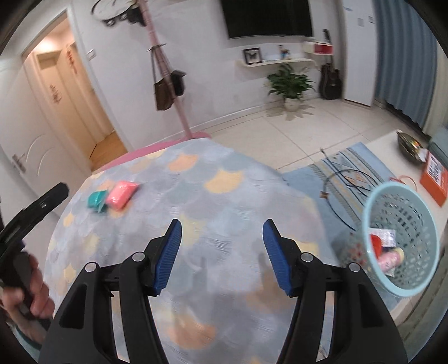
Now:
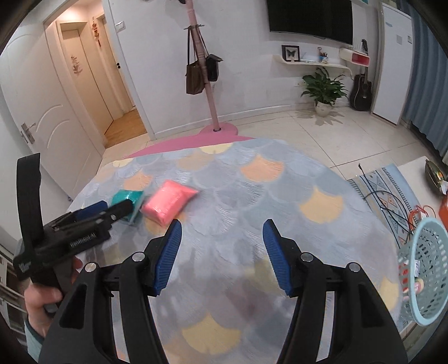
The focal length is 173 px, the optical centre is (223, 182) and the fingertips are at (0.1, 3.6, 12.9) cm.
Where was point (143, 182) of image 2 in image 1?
[109, 185]
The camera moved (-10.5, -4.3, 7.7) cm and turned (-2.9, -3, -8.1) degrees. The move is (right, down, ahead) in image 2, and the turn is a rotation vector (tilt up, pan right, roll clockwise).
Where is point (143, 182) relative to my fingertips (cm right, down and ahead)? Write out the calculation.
In image 1: (109, 185)
Lens distortion: too large to triangulate
Estimated depth ≈ 25.5 cm
Right of the camera ≈ -12.8 cm
Down from the camera ≈ 0.0 cm
Offset = (right, down, depth) − fingertips = (-12.8, 0.0, 25.5) − (0.1, 3.6, 12.9) = (-12.9, -3.6, 12.6) cm
Between the fingers? no
